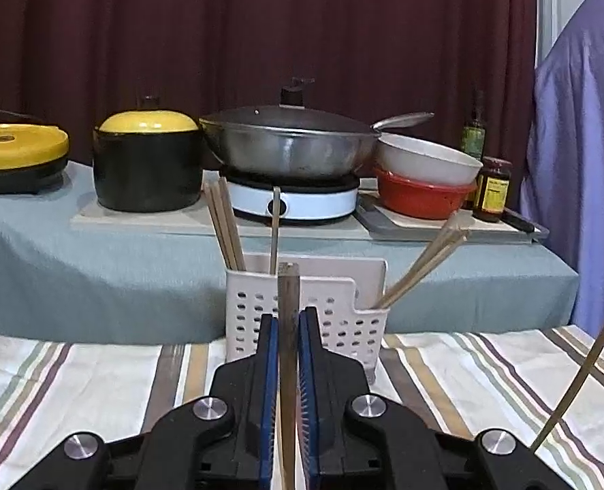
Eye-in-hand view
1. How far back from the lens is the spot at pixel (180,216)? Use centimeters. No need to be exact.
About 70 cm
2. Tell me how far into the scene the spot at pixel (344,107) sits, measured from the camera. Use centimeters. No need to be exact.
About 108 cm
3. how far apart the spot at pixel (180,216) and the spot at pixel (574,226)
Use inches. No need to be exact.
About 33 in
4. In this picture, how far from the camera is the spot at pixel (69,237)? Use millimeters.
About 585 mm
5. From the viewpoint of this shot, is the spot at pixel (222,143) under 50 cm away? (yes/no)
No
